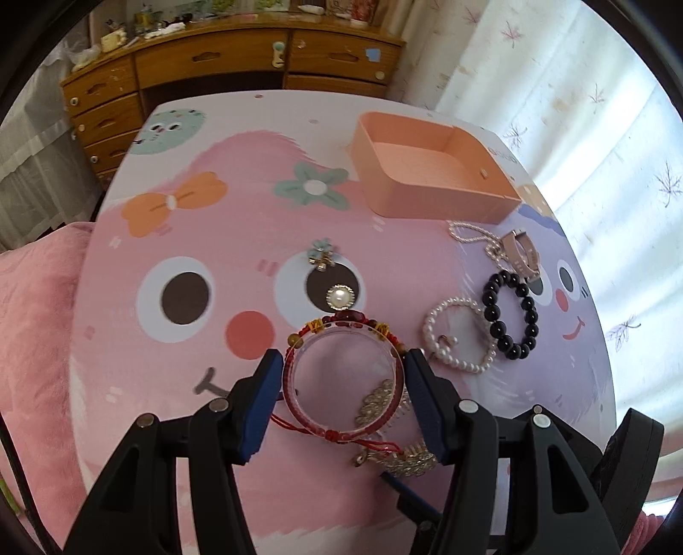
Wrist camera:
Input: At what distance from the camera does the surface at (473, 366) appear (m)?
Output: 0.187 m.
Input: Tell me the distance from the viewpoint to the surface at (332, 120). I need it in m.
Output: 0.299 m.
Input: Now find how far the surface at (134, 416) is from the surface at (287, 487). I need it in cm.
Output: 11.7 cm.
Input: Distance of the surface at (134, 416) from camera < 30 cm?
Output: Yep.
